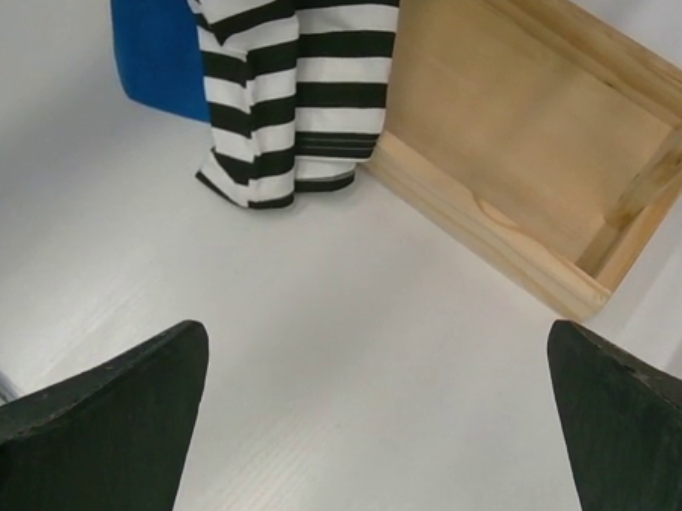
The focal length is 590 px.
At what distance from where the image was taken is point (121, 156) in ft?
1.698

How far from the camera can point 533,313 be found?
46.3cm

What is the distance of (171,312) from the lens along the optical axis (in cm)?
46.6

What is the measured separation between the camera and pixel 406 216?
495mm

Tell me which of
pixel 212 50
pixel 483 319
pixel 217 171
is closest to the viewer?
pixel 212 50

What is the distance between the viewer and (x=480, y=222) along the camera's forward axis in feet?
1.443

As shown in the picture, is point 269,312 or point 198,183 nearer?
point 269,312

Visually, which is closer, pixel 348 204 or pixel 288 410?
pixel 288 410

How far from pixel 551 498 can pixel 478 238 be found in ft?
0.649

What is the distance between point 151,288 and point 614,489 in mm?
419

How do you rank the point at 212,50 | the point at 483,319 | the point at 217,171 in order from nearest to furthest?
the point at 212,50
the point at 483,319
the point at 217,171

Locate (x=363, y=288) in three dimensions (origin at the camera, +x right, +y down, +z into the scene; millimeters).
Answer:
(19, 26, 473)

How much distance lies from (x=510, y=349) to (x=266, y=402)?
18.9cm

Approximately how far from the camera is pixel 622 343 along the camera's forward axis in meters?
0.453

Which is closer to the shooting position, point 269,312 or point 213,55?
point 213,55

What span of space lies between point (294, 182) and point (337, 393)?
0.171 metres

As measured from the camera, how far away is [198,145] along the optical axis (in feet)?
1.712

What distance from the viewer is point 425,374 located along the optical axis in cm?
44.6

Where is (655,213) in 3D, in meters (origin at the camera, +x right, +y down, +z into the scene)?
(0.243, -0.032, 0.438)

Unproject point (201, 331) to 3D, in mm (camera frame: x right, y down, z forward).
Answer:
(-34, 19, 148)

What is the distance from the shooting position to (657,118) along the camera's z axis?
0.525 m

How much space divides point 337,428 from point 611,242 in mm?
268

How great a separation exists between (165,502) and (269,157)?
36.1 centimetres
